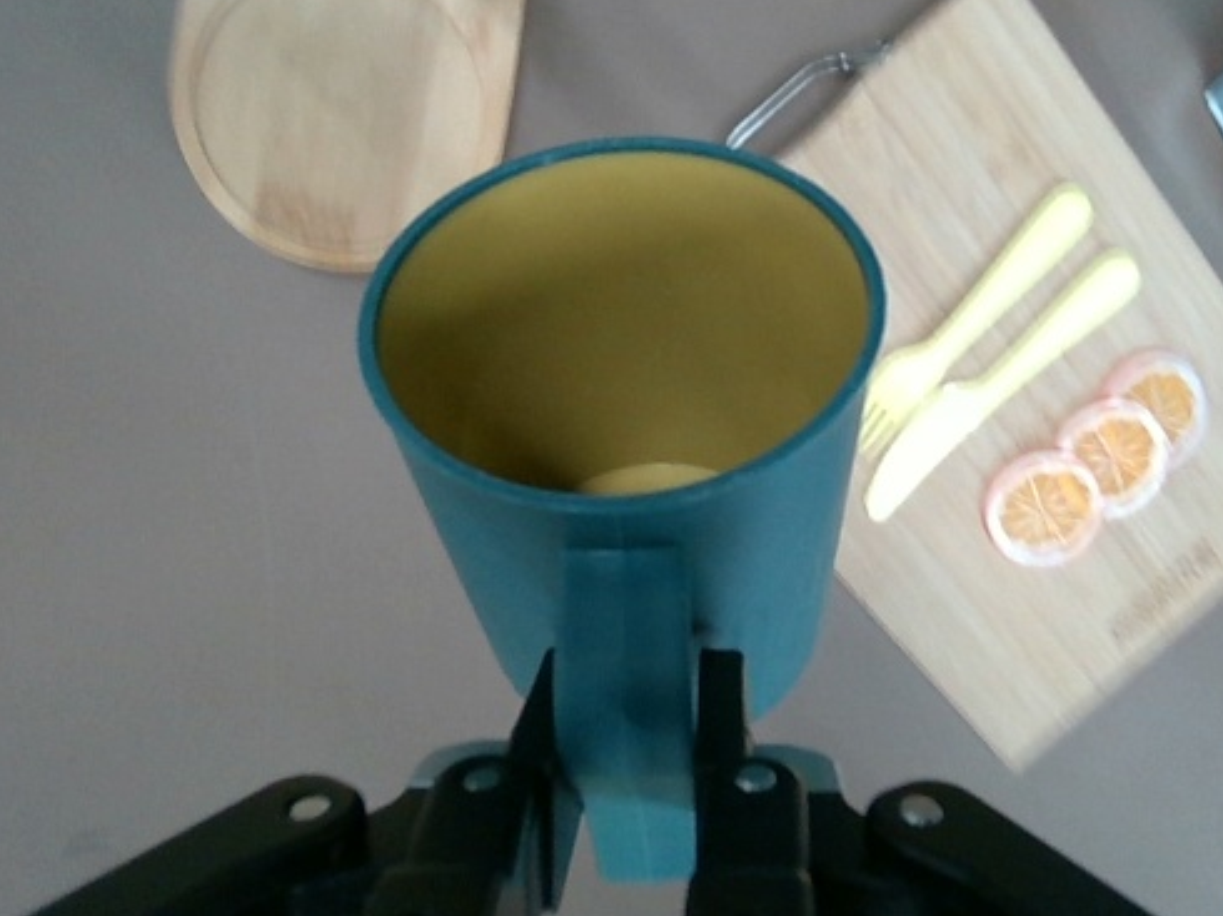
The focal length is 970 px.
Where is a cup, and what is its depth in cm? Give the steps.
Position in the image: (620, 340)
Edges: (540, 153), (794, 682)
Size in the image = √((794 − 540)² + (682 − 153)²) = 587 px
Physical size ≈ 11.4 cm
Depth = focal length × physical size / size in the image = 970 × 11.4 / 587 = 18.8 cm
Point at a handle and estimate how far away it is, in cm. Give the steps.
Position in the image: (1062, 215)
Edges: (941, 355), (1085, 192)
Size in the image = √((1085 − 941)² + (355 − 192)²) = 217 px
Physical size ≈ 10.1 cm
Depth = focal length × physical size / size in the image = 970 × 10.1 / 217 = 45.1 cm
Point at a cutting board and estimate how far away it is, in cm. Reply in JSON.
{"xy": [348, 31], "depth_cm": 40.4}
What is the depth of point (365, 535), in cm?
45.4
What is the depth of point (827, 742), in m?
0.506
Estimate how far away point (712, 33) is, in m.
0.436
